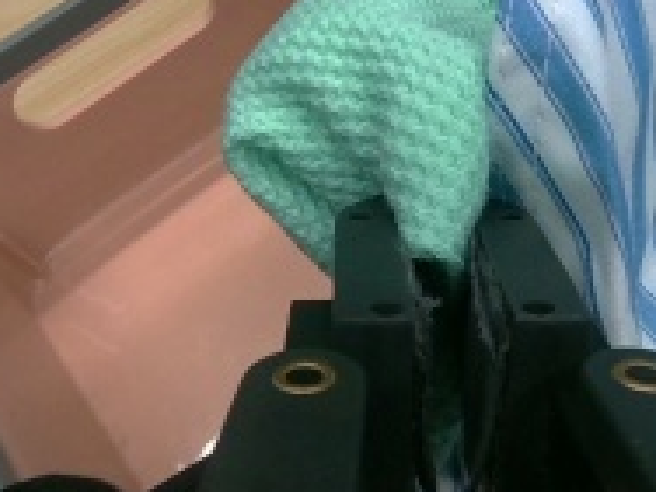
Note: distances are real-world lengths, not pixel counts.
Distance of the spot at pixel 654,252 relative to the spot at pixel 500,33? Answer: 1.5 inches.
Please tell me the depth of the spot at pixel 389,326 as seen from the camera. Answer: 3.2 inches.
Is a slot handle visible? Write 1 for yes and 0 for no. Answer: 1
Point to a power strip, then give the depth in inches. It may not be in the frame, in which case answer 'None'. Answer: None
